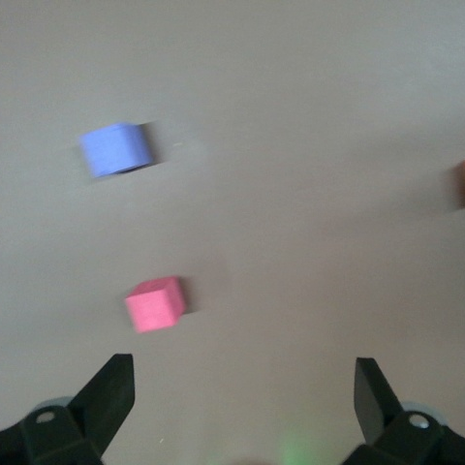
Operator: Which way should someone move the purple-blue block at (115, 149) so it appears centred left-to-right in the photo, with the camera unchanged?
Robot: right
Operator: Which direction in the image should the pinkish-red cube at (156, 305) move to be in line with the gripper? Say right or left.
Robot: right
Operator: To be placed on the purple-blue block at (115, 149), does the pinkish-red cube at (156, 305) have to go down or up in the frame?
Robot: up
